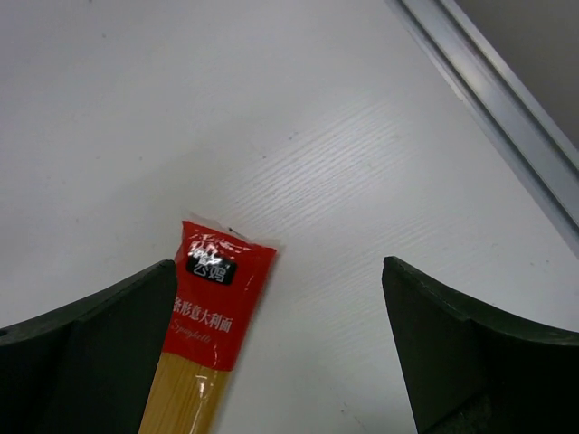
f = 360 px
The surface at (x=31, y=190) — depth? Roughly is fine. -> 364 mm
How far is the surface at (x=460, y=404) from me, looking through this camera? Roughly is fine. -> 77 mm
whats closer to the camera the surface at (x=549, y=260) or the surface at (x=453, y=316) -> The surface at (x=453, y=316)
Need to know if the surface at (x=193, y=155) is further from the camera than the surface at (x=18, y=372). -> Yes
